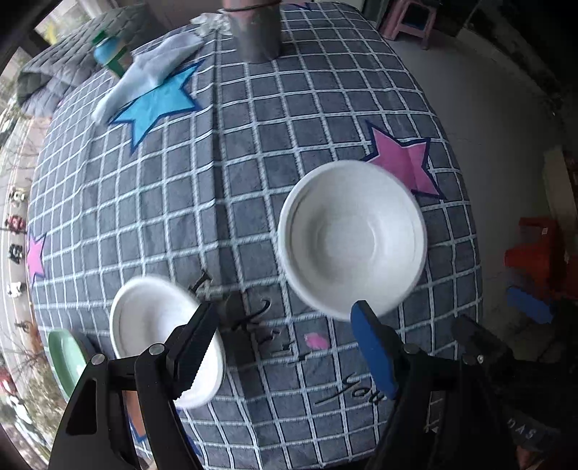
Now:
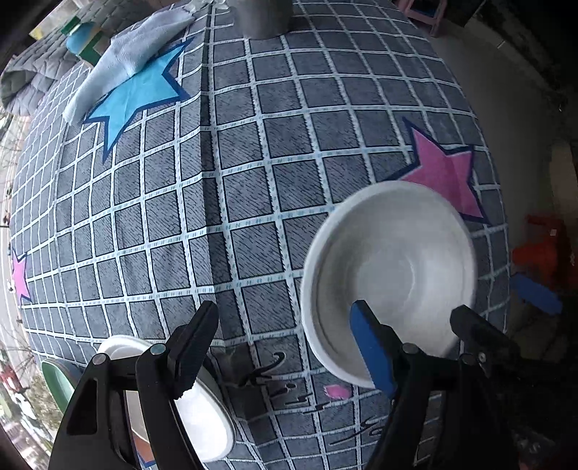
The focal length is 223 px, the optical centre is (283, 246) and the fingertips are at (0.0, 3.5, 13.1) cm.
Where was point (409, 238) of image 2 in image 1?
[369, 209]
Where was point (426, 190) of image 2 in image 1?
[380, 170]
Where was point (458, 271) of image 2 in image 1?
[411, 236]
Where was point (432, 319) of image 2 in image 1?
[392, 274]
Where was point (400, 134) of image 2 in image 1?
[361, 133]
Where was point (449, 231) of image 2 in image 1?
[402, 205]
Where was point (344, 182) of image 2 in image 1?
[315, 168]
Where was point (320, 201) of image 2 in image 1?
[297, 181]
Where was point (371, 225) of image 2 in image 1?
[334, 195]
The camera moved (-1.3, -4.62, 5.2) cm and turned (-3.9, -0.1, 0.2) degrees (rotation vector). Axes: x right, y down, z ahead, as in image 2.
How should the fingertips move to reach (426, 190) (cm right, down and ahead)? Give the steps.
Same point in image 1: (380, 170)
Lens distortion: too large to triangulate
Estimated depth ≈ 11.5 cm
Right of the camera ≈ 8.9 cm
Down from the camera ≈ -3.5 cm
From the fingertips = (right, down, depth) − fingertips = (8.9, -3.5, 11.5) − (0.0, 3.5, 13.1) = (8.9, -7.0, -1.6) cm
If I closed now, would that point be between the fingertips? no
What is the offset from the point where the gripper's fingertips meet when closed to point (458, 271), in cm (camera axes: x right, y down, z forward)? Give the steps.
Same point in image 1: (411, 236)
Lens distortion: too large to triangulate
Estimated depth ≈ 12.2 cm
Right of the camera ≈ 12.5 cm
Down from the camera ≈ 1.8 cm
From the fingertips = (right, down, depth) − fingertips = (12.5, 1.8, 12.2) − (0.0, 3.5, 13.1) = (12.5, -1.7, -0.9) cm
If I closed now, would that point be between the fingertips? no
